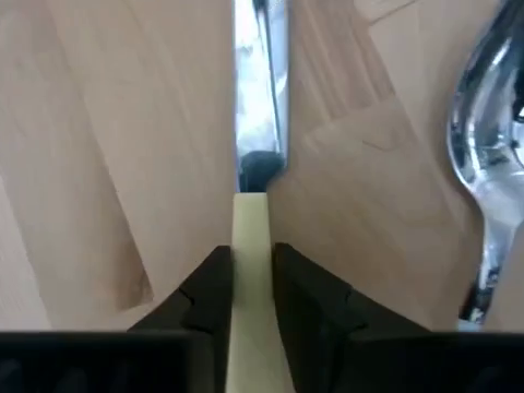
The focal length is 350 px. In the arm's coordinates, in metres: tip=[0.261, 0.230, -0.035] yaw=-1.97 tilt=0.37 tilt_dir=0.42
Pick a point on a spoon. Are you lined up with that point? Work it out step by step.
Spoon: pixel (505, 119)
Where the gripper would land: (250, 257)
Offset right in the picture ≈ 0.053 m
Offset up in the picture ≈ 0.037 m
Picture right, in the arm's axes = (cos(yaw), sin(yaw)) = (cos(-1.97), sin(-1.97)) = (-0.389, -0.921)
Picture up, in the arm's axes = (-sin(yaw), cos(yaw)) = (0.921, -0.389)
Move = offset right × picture right + offset up × picture up = 0.053 × (-0.389, -0.921) + 0.037 × (0.921, -0.389) = (0.013, -0.063) m
New position = tip + move = (0.261, 0.230) + (0.013, -0.063) = (0.274, 0.167) m
Distance to move = √(0.013² + (-0.063)²) = 0.064 m
Lined up (within 0.02 m)? 0.064 ≥ 0.02, so no
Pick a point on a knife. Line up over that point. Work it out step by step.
Knife: pixel (255, 369)
Where the gripper would land: (250, 257)
Offset right in the picture ≈ 0.006 m
Offset up in the picture ≈ -0.021 m
Picture right, in the arm's axes = (cos(yaw), sin(yaw)) = (cos(-1.97), sin(-1.97)) = (-0.389, -0.921)
Picture up, in the arm's axes = (-sin(yaw), cos(yaw)) = (0.921, -0.389)
Move = offset right × picture right + offset up × picture up = 0.006 × (-0.389, -0.921) + (-0.021) × (0.921, -0.389) = (-0.022, 0.003) m
New position = tip + move = (0.261, 0.230) + (-0.022, 0.003) = (0.239, 0.233) m
Distance to move = √((-0.022)² + 0.003²) = 0.022 m
Lined up before moving (within 0.02 m)? 0.022 ≥ 0.02, so no
